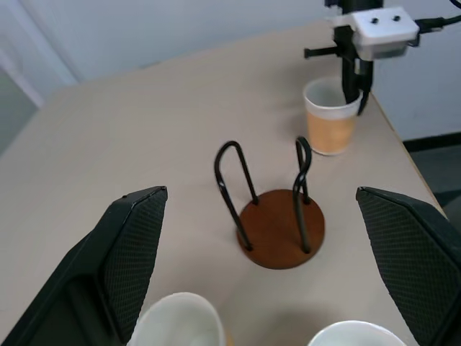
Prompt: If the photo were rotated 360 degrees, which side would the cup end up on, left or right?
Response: Right.

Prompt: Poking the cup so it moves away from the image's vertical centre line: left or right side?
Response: Left.

